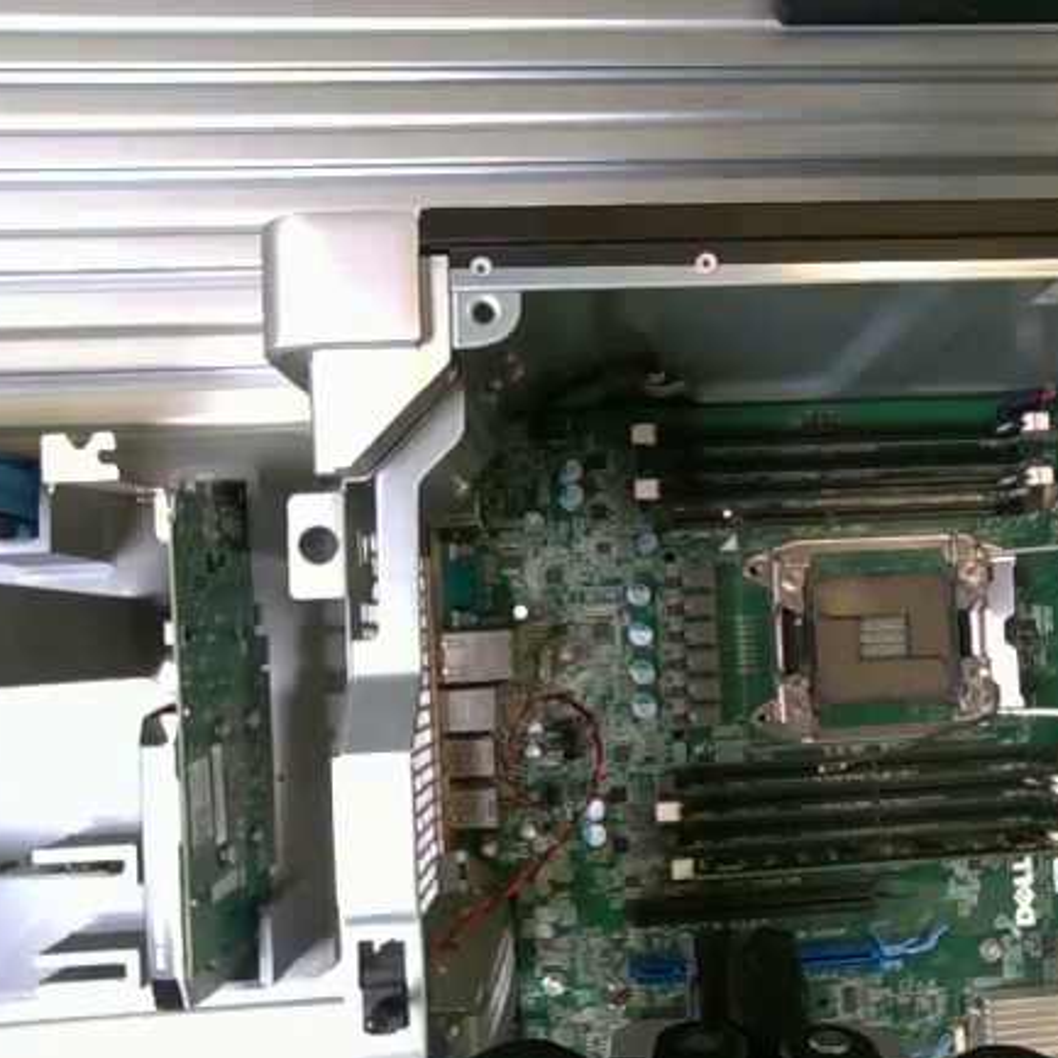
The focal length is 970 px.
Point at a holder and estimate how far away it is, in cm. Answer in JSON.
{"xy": [6, 956], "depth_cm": 35.3}
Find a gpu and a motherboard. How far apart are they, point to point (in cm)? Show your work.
Gpu: pixel (213, 736), depth ≈ 30.2 cm
Motherboard: pixel (861, 736), depth ≈ 36.1 cm
Difference across the image ≈ 21.6 cm
Depth difference = 36.1 - 30.2 = 5.9 cm
Straight-line distance = √(difference across the image² + depth difference²) = √(21.6² + 5.9²) = 22.4 cm
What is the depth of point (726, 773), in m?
0.355
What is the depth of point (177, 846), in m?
0.284
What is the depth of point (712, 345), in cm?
28.2
